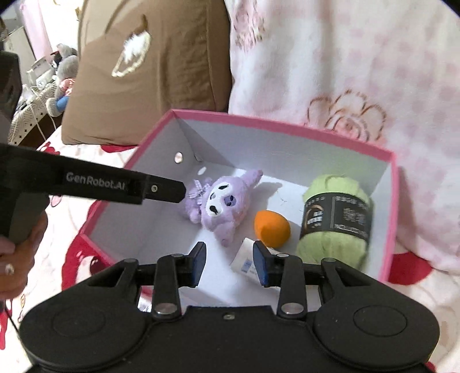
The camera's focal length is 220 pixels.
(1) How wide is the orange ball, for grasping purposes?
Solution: about 1.6 inches
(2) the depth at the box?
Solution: about 11.6 inches
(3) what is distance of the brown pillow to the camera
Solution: about 11.1 inches
